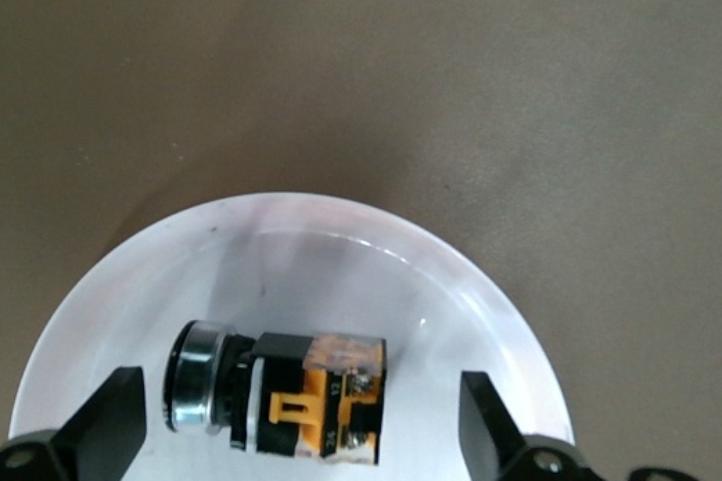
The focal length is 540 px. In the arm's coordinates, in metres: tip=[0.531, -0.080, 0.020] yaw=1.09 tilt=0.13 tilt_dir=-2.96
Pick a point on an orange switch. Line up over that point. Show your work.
Orange switch: at (300, 397)
Going straight down, the gripper lands at: (307, 384)
Gap right in the image ≈ -0.001 m
Gap up in the image ≈ 0.000 m
Image right, in the arm's axes = (cos(yaw), sin(yaw)) = (cos(1.09), sin(1.09)) = (0.462, 0.887)
Image up, in the arm's axes = (-sin(yaw), cos(yaw)) = (-0.887, 0.462)
Move = gap right × image right + gap up × image up = -0.001 × (0.462, 0.887) + 0.000 × (-0.887, 0.462) = (0.000, -0.001) m
Target = tip + move = (0.531, -0.080) + (0.000, -0.001) = (0.531, -0.081) m
Distance to move = √(0.000² + (-0.001)²) = 0.001 m
Lined up to begin with (within 0.02 m)? 0.001 < 0.02, so yes
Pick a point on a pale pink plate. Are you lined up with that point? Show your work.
Pale pink plate: at (313, 250)
Going straight down, the gripper lands at: (307, 384)
Gap right in the image ≈ 0.000 m
Gap up in the image ≈ 0.038 m
Image right, in the arm's axes = (cos(yaw), sin(yaw)) = (cos(1.09), sin(1.09)) = (0.462, 0.887)
Image up, in the arm's axes = (-sin(yaw), cos(yaw)) = (-0.887, 0.462)
Move = gap right × image right + gap up × image up = 0.000 × (0.462, 0.887) + 0.038 × (-0.887, 0.462) = (-0.034, 0.018) m
Target = tip + move = (0.531, -0.080) + (-0.034, 0.018) = (0.497, -0.062) m
Distance to move = √((-0.034)² + 0.018²) = 0.038 m
Lined up (within 0.02 m)? 0.038 ≥ 0.02, so no
